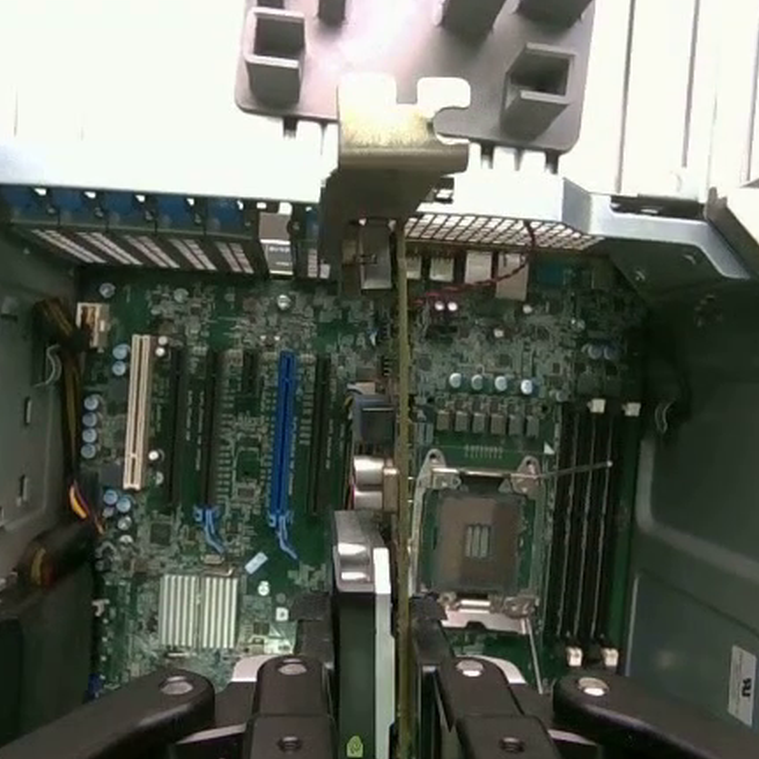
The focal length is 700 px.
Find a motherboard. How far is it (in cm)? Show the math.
Pixel: (240, 398)
Opposite edges: (94, 480), (613, 468)
Span in the image = √((613 − 94)² + (480 − 468)²) = 519 px
Real span ≈ 29.8 cm
Distance = focal length × real span / span in the image = 700 × 29.8 / 519 = 40.2 cm
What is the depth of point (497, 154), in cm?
41.7
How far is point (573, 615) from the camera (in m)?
0.402
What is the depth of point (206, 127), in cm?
41.0
